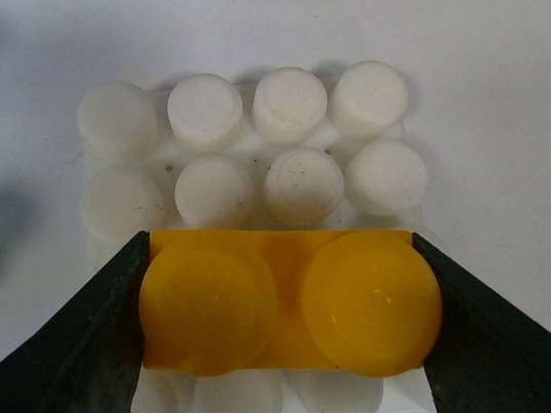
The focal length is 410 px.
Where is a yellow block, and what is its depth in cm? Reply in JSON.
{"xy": [310, 300], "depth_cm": 7.8}
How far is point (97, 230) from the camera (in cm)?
13.1
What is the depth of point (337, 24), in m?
0.193
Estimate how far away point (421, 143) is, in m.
0.177
